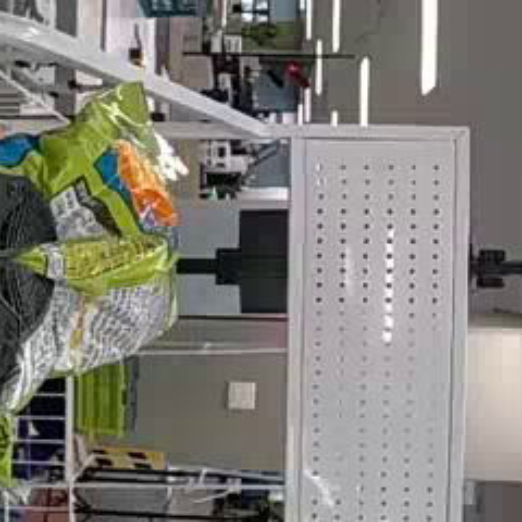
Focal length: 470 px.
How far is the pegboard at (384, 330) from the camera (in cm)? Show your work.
Actual size: about 18.4 cm
Edges: (292, 330), (464, 330)
Size in pixels = 464 - 292 = 172 px
Depth = focal length * actual size / size in pixels = 470 * 18.4 / 172 = 50.3 cm
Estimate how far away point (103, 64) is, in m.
0.33
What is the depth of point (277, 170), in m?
9.96
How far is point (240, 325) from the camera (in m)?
2.24
